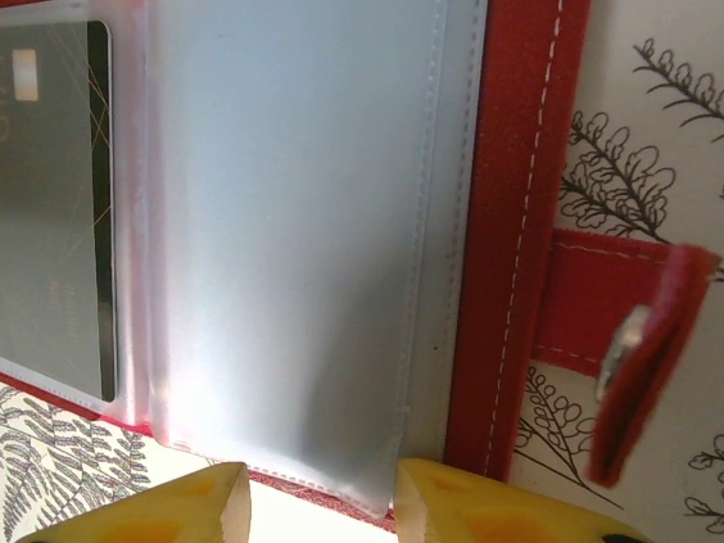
The black VIP card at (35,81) sits on which side of the fingers, left or right?

left

